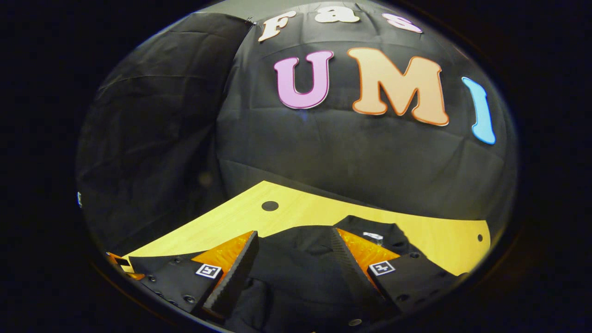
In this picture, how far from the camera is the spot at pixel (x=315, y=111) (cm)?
~51.3 cm

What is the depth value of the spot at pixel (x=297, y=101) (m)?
~0.520 m

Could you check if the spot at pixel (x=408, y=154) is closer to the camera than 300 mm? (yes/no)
No

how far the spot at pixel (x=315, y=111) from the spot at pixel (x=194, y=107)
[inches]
~26.1 in

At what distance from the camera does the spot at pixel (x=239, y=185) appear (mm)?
~875 mm

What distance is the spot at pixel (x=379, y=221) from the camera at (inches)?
~14.2 in

